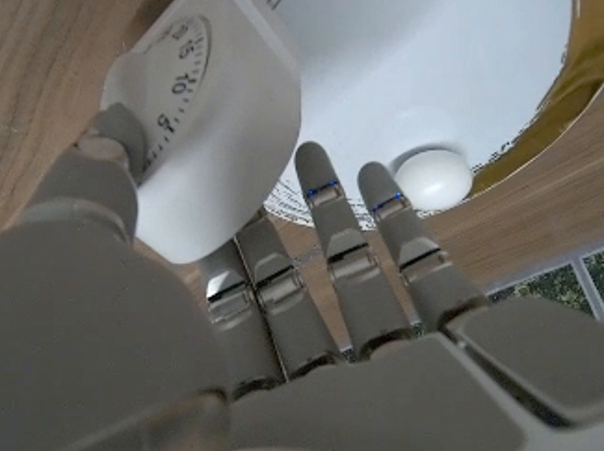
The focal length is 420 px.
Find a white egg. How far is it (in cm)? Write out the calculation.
Location: (433, 175)
Edge pixels: (423, 149), (443, 208)
Size in the image = √((443 - 423)² + (208 - 149)²) = 62 px
True size ≈ 4.5 cm
Depth = focal length · true size / size in the image = 420 · 4.5 / 62 = 30.5 cm
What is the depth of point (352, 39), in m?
0.242
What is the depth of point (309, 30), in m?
0.233
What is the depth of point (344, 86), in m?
0.269
